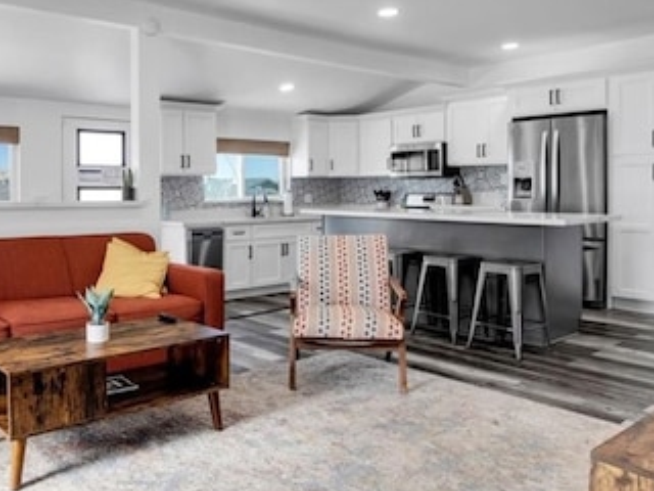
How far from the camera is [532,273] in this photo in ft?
15.7

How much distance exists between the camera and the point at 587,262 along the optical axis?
6.30 metres

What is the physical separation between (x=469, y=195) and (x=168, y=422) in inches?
206

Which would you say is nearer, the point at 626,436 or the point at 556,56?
the point at 626,436

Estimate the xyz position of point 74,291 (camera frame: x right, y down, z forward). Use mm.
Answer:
(-1645, 304, 3826)

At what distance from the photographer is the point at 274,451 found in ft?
9.06

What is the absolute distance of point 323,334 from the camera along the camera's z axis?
3544mm

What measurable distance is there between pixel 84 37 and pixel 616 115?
4.77 m

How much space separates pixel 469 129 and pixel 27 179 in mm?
4859

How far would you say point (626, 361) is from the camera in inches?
178

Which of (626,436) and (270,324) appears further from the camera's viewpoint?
(270,324)

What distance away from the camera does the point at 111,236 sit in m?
4.16

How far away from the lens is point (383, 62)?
648 cm

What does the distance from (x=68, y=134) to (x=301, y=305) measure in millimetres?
3776

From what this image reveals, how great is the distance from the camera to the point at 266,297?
682cm

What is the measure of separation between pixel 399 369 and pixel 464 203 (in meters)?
4.02

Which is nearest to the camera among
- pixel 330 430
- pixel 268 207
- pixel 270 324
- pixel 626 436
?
pixel 626 436

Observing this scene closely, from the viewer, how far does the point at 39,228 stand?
12.9 ft

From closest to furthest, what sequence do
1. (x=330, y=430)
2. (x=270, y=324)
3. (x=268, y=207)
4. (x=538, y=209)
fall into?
(x=330, y=430), (x=270, y=324), (x=538, y=209), (x=268, y=207)

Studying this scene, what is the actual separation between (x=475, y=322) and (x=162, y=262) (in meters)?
2.29

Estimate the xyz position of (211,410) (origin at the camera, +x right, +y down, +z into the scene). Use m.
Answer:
(-0.57, 0.79, 3.00)

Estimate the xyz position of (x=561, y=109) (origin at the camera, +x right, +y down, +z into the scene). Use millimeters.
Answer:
(2186, -1331, 6385)

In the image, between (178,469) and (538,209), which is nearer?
(178,469)
